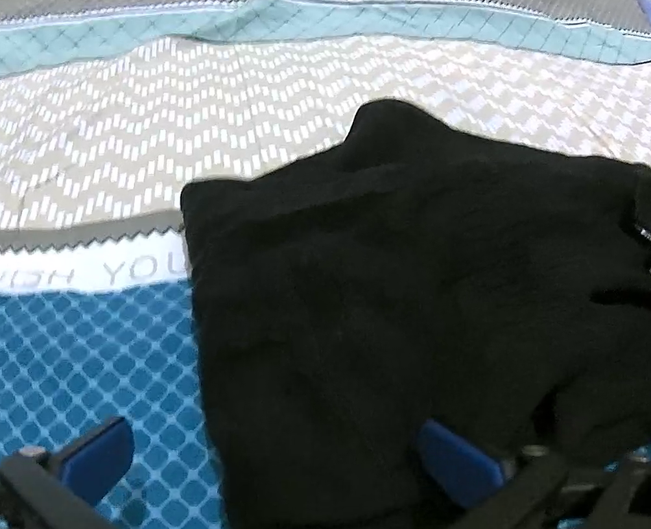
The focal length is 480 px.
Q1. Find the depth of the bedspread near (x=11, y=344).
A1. Relative to the camera, the bedspread near (x=11, y=344) sits at a depth of 210 millimeters.

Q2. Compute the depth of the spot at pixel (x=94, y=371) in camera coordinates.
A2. The depth at the spot at pixel (x=94, y=371) is 207 millimeters.

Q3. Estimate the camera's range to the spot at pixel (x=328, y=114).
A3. Relative to the camera, the spot at pixel (x=328, y=114) sits at a depth of 373 millimeters.

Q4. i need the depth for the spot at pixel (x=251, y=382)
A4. From where the picture was taken, the spot at pixel (x=251, y=382) is about 188 millimeters away.

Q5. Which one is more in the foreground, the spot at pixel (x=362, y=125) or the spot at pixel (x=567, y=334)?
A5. Comparing how far the spot at pixel (x=362, y=125) and the spot at pixel (x=567, y=334) are from the camera, the nearer is the spot at pixel (x=567, y=334).

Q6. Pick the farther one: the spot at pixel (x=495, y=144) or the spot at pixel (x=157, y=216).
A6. Out of the spot at pixel (x=495, y=144) and the spot at pixel (x=157, y=216), the one further from the camera is the spot at pixel (x=495, y=144).

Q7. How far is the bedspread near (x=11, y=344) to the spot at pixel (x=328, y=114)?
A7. The direct distance between the bedspread near (x=11, y=344) and the spot at pixel (x=328, y=114) works out to 282 millimeters.

